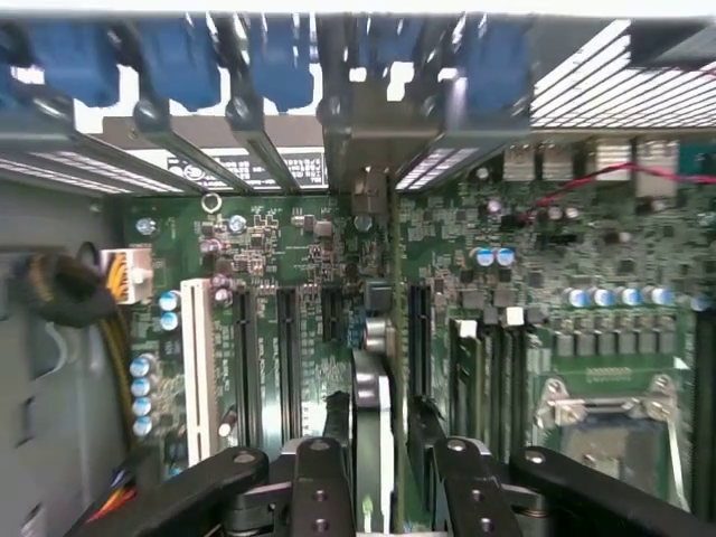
distance from camera to the spot at pixel (348, 354): 20.9 cm
distance from the spot at pixel (603, 356) to the motherboard seen at (537, 291): 4.7 cm
depth offset the spot at pixel (278, 430) relative to the spot at pixel (29, 270): 6.7 cm
distance camera to the motherboard seen at (537, 291): 21.3 cm
range to the spot at pixel (603, 356): 21.6 cm
the spot at pixel (356, 344) compared to the spot at pixel (128, 106), nearer: the spot at pixel (128, 106)
the spot at pixel (703, 358) distance to camera: 21.8 cm
dist the spot at pixel (29, 270) to the spot at pixel (348, 354): 12.9 cm
